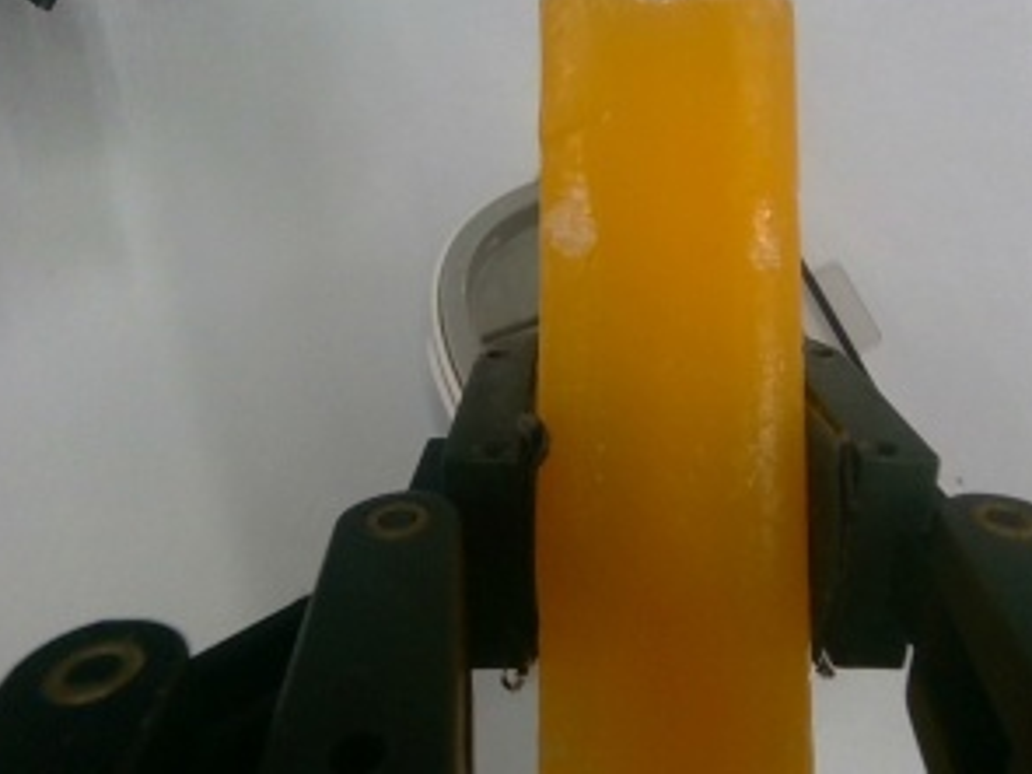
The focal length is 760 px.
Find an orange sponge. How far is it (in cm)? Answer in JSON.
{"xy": [673, 369], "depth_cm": 8.2}
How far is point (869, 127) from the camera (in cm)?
23.9
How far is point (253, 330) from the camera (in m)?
0.227
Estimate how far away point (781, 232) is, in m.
0.083
